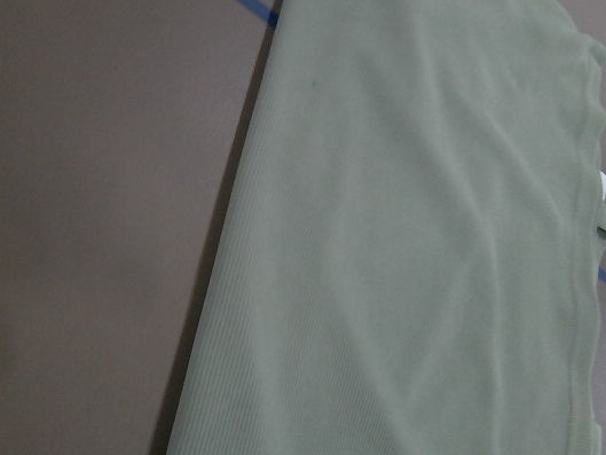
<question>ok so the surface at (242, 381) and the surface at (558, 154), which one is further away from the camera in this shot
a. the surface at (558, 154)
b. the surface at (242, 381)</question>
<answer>a</answer>
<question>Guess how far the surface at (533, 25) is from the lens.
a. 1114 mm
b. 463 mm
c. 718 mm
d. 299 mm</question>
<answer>b</answer>
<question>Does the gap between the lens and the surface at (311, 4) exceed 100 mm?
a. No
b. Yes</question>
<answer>b</answer>
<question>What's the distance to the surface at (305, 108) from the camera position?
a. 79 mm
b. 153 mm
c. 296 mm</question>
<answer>c</answer>
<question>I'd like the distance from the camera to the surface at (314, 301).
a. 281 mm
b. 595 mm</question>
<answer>a</answer>
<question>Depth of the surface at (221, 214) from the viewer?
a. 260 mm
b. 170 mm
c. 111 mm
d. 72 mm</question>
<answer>a</answer>
